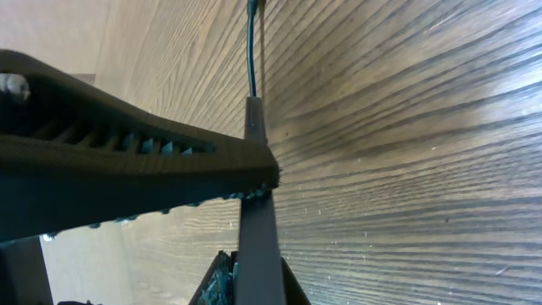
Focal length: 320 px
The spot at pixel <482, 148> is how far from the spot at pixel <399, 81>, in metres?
~0.045 metres

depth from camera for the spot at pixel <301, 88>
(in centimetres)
~20.3 centimetres

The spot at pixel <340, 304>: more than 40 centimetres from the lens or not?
no

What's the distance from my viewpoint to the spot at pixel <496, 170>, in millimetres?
~124 millimetres

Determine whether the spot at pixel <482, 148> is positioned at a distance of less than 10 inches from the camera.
yes

